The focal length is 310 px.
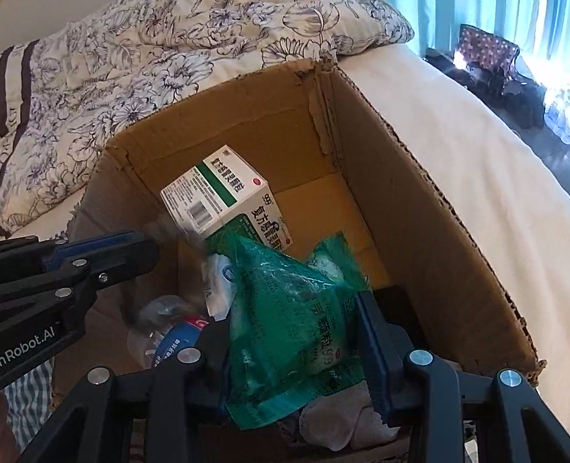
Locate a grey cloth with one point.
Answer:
(340, 418)

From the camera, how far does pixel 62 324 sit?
0.271ft

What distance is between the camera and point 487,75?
46.03 inches

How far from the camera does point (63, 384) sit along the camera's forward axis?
0.417 feet

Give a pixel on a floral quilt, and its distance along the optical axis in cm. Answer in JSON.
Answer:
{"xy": [154, 29], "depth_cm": 54.6}

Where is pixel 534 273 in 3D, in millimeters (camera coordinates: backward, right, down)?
(-221, 233, 43)

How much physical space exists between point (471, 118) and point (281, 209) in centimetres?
28.5

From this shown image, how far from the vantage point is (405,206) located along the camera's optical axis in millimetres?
169

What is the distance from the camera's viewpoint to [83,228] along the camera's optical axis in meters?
0.196

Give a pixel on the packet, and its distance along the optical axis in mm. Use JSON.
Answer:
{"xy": [169, 332], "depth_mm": 184}

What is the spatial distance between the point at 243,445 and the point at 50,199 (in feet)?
1.793

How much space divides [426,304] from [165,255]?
250 mm

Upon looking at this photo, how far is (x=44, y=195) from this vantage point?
1.520 ft

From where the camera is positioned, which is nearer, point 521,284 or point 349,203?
point 521,284

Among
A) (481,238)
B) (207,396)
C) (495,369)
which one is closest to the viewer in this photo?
(207,396)

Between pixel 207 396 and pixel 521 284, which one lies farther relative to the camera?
pixel 521 284

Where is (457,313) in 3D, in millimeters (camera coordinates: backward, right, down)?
(-135, 86, 42)

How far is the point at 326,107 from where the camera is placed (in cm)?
25.6

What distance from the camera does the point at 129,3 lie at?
56.7cm

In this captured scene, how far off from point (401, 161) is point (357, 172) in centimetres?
10.6

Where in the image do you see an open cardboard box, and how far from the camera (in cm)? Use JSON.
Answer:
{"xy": [431, 232], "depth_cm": 14.4}
